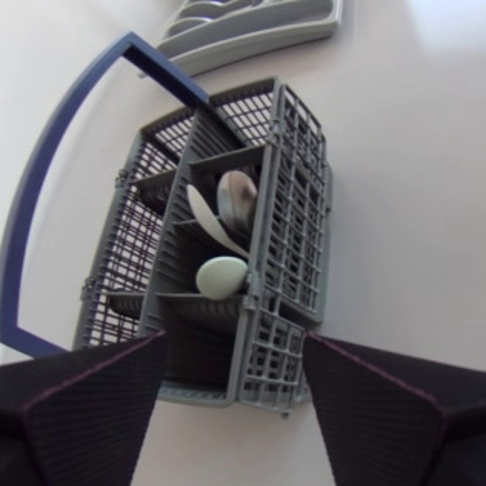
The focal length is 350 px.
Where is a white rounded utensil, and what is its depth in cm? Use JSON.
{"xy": [222, 274], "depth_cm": 16.6}
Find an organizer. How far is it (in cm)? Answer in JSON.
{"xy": [245, 129], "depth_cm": 29.3}
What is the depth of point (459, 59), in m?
0.275
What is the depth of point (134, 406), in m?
0.076
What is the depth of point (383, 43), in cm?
34.0
